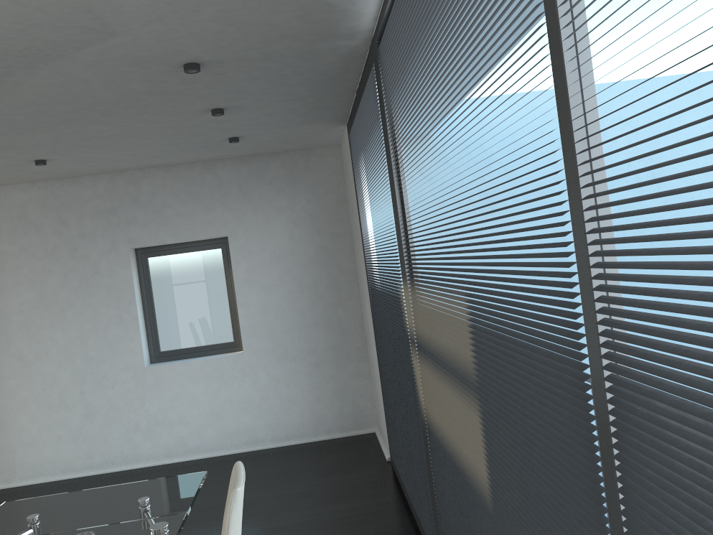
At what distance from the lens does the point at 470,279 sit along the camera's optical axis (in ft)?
6.39

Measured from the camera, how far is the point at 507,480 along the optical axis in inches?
68.2

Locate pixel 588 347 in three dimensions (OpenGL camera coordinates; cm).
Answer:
(40, -14, -111)

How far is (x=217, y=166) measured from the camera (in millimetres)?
5859

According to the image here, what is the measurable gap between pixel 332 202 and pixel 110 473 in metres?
3.18

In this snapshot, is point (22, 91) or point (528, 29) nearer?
point (528, 29)

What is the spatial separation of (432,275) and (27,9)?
1.80 m

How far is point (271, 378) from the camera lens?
5910 mm

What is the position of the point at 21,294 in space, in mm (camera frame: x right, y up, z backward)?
(-3020, -246, -5728)

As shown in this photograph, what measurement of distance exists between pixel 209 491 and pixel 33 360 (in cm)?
216

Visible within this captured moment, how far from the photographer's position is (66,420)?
5.77m

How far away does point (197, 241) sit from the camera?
6046 millimetres

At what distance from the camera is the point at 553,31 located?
42.2 inches

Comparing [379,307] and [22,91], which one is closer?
[22,91]

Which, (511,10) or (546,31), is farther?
(511,10)

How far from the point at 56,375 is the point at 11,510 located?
3.17 metres

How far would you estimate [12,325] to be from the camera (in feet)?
18.8

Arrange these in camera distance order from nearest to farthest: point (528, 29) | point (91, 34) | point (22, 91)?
point (528, 29) → point (91, 34) → point (22, 91)

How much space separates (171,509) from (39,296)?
3876 millimetres

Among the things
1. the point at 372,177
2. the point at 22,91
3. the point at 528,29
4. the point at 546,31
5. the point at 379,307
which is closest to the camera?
the point at 546,31

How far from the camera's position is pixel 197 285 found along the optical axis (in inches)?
239

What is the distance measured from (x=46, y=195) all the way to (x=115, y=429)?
221 centimetres

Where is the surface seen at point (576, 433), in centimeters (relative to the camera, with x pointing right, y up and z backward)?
(41, -31, -119)
